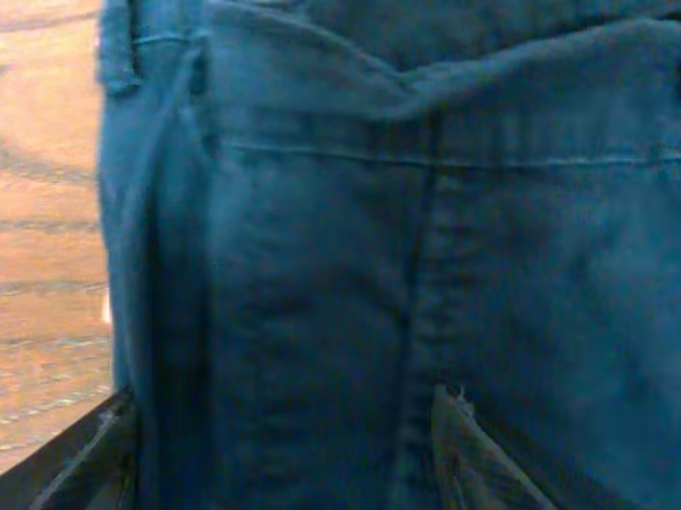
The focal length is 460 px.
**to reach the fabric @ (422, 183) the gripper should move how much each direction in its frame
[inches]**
1 right, then 2 up, then 1 forward

